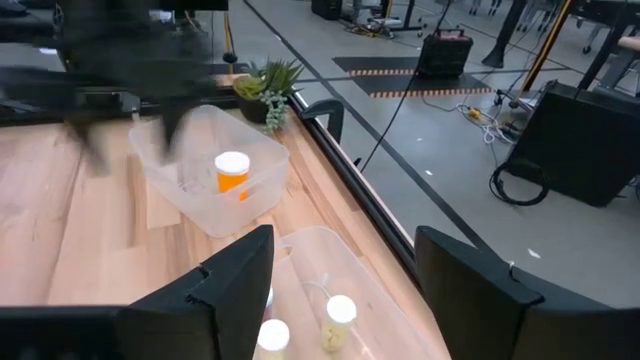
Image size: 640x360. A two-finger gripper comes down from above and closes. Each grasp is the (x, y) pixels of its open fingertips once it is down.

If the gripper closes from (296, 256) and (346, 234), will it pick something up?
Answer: Yes

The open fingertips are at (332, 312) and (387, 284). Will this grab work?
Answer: No

